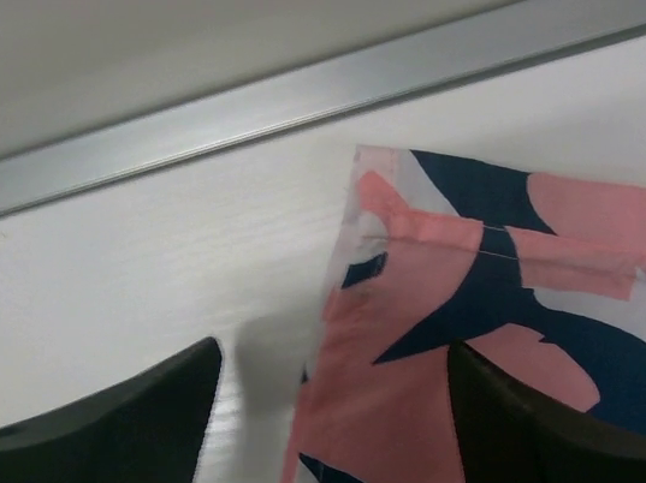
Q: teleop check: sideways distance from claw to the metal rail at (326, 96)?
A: left: 0.3 cm
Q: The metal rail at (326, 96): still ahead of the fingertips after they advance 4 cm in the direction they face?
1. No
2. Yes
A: 2.
